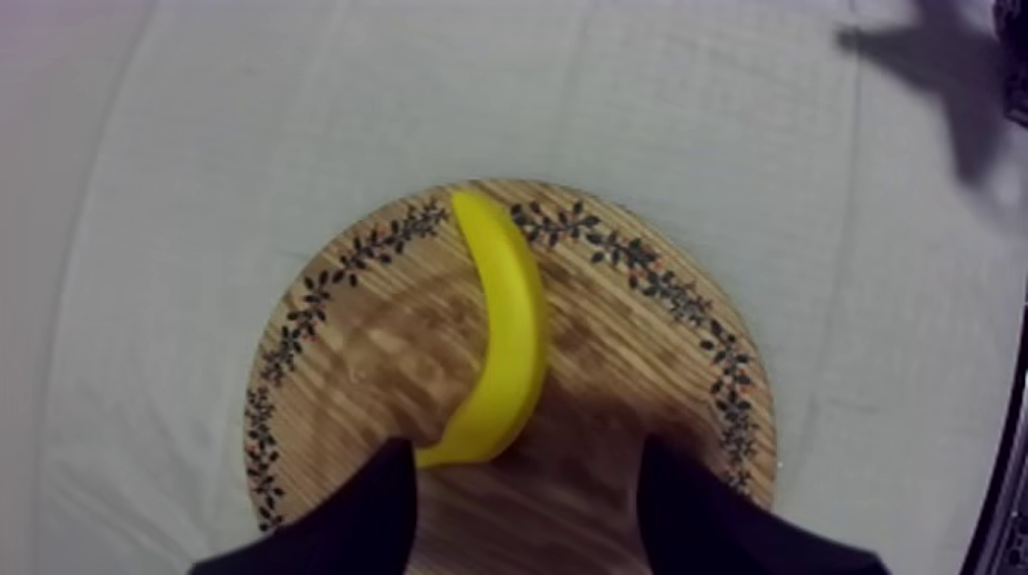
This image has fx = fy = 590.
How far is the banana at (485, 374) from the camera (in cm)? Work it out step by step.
Physical span ≈ 14.5 cm
Opposite edges: (473, 462), (508, 215)
Span in the image = √((508 - 473)² + (462 - 215)²) = 249 px
Depth = focal length · physical span / span in the image = 590 · 14.5 / 249 = 34.4 cm
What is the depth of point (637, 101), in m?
0.348
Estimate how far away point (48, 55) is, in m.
0.410
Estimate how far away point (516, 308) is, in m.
0.327
